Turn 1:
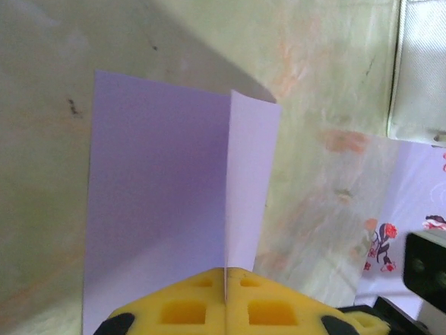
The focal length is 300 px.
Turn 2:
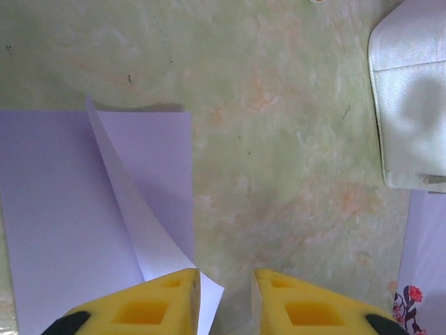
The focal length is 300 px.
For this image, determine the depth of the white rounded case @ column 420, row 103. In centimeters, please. About 37.5 cm.
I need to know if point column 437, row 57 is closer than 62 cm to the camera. Yep
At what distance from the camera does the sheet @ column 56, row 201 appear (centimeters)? Estimated at 13.6 cm.
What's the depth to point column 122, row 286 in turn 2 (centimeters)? Maybe 16.2 cm.
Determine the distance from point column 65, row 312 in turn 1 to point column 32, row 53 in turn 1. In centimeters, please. Looks like 7.0 cm.
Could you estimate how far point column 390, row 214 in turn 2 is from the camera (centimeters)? Somewhere near 51.0 cm.
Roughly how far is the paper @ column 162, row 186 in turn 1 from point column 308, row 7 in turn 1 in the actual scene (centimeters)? Looks like 12.3 cm.
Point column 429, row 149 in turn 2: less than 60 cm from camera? Yep
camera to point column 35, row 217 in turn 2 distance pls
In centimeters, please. Around 13.1 cm.
